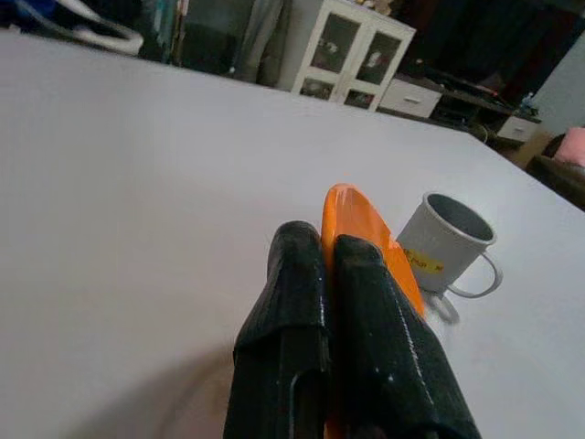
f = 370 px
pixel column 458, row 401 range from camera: 6 centimeters.
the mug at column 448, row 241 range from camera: 34 centimeters.
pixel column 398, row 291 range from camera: 7 centimeters.
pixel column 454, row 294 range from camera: 39 centimeters.
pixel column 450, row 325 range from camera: 35 centimeters.
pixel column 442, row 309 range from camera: 36 centimeters.
